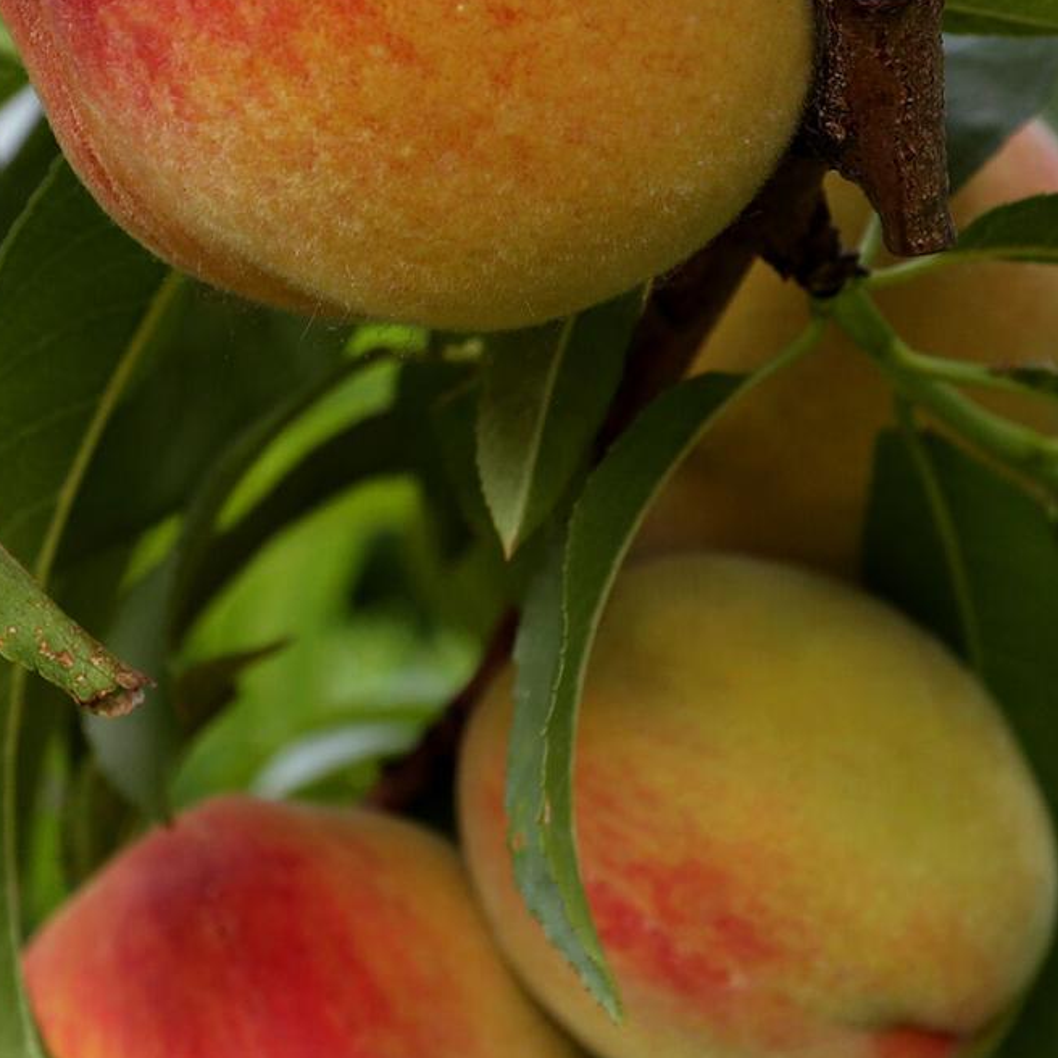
The small twig located at (718, 281) appears at a camera distance of 354 millimetres.
